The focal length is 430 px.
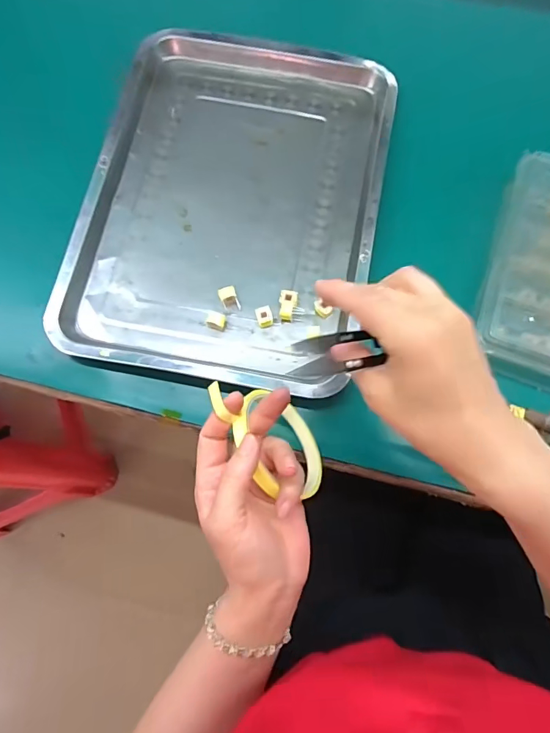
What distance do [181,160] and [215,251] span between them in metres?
0.12

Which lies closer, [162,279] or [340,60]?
[162,279]

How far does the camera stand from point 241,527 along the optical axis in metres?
0.27

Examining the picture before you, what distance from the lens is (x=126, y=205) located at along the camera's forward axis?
1.480 feet

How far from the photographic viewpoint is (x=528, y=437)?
23.9cm

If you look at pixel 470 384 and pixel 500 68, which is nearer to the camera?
pixel 470 384

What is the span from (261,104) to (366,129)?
121 millimetres

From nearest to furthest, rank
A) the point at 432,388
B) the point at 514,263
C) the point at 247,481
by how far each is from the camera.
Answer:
the point at 432,388, the point at 247,481, the point at 514,263

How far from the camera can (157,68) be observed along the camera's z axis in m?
0.48

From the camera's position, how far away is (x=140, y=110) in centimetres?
47.4

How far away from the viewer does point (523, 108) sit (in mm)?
517

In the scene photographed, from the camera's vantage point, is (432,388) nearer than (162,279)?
Yes

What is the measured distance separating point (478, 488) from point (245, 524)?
0.448 ft

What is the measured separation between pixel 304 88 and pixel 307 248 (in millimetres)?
203

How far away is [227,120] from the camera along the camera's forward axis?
477mm

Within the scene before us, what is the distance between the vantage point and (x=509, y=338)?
39.3cm

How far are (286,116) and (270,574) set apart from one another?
459 mm

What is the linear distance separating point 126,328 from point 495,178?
485 millimetres

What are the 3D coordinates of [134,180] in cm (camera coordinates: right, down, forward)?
(-14.9, -19.8, 45.9)

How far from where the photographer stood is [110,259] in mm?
438

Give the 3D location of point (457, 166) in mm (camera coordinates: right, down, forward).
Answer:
(229, -252, 541)

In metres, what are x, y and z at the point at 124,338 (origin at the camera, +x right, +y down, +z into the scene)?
(-0.145, -0.027, 0.416)

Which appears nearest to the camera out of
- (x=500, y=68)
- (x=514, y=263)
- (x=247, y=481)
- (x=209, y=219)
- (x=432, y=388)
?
(x=432, y=388)
